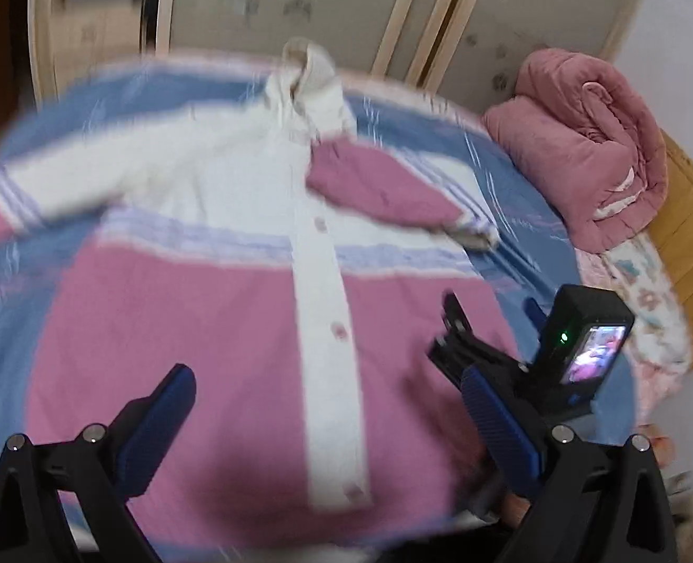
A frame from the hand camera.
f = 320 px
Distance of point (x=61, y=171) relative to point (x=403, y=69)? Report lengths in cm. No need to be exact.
114cm
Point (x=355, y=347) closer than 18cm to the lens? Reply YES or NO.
NO
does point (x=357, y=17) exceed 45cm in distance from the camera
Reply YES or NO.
YES
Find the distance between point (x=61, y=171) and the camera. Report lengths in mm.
305mm
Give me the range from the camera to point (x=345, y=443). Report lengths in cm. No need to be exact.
27cm
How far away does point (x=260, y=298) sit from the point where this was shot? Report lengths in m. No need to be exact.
0.33m
